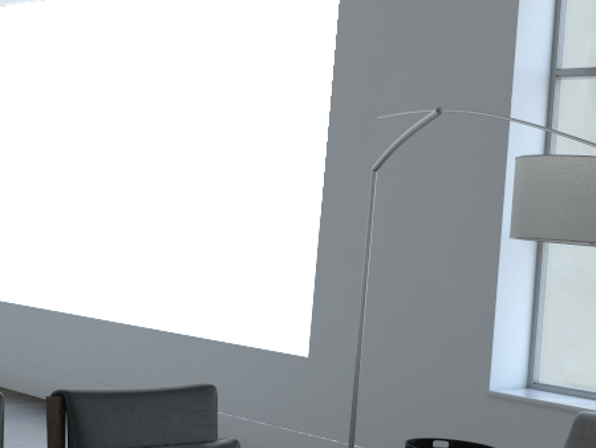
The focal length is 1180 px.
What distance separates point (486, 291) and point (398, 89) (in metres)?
1.17

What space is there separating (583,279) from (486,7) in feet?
35.0

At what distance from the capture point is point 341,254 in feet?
20.5

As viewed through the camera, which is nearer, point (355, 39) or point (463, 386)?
point (463, 386)

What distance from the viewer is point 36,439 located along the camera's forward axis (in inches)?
256

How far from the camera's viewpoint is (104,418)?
3678mm

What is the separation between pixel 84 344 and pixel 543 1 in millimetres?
3775

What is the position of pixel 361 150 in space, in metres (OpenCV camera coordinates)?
(0.34, -0.39, 6.21)

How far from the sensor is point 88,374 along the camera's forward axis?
7.68 meters

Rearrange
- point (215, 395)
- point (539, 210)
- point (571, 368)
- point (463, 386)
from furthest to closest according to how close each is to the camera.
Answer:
point (571, 368)
point (463, 386)
point (215, 395)
point (539, 210)

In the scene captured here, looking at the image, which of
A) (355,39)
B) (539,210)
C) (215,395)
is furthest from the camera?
(355,39)

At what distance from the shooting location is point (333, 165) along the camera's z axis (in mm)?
6337

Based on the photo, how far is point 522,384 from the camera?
227 inches

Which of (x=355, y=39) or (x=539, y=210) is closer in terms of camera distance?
(x=539, y=210)

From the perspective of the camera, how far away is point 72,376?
25.5ft

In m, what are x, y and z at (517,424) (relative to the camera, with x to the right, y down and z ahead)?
(1.00, 0.92, 5.45)

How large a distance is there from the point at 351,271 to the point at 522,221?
335 centimetres

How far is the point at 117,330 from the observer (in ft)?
24.6

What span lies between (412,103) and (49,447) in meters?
3.02

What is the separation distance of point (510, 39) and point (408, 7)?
26.5 inches

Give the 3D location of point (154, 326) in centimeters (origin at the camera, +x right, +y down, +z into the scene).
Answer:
(-90, 64, 746)

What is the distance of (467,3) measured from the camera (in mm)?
5799
